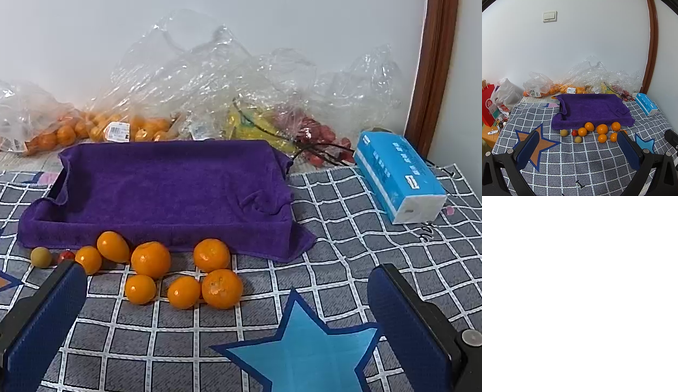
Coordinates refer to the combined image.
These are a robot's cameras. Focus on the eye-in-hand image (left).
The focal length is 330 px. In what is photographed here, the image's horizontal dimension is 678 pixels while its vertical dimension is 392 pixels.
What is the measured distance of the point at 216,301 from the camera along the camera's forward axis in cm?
32.1

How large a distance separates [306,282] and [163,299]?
0.15 metres

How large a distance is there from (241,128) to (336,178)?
18.5cm

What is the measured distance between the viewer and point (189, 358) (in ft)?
0.91

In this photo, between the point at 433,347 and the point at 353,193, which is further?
the point at 353,193

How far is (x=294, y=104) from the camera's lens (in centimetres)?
53.6

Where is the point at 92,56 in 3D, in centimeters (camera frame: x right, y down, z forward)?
(-30.2, -27.9, 58.0)

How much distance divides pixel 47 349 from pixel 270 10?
635 mm

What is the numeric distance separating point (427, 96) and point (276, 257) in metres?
0.55

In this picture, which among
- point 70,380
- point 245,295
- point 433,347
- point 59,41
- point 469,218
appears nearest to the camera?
point 433,347

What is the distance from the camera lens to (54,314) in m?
0.08

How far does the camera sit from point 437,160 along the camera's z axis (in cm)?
66.8

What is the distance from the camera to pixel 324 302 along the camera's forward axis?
0.34m

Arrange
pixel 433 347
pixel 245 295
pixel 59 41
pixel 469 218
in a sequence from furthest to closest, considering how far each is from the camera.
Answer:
1. pixel 59 41
2. pixel 469 218
3. pixel 245 295
4. pixel 433 347

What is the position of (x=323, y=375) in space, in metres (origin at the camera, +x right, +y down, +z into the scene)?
(0.077, 0.166, 0.269)

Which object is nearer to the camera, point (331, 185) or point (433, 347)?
point (433, 347)

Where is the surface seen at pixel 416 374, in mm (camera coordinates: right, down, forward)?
(49, 50, 73)

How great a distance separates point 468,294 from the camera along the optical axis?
1.052 ft

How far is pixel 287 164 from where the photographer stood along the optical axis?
0.51m

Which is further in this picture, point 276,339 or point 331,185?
point 331,185

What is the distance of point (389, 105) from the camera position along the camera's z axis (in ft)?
2.11

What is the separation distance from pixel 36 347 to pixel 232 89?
21.14 inches

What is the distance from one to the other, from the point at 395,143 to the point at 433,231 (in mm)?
151
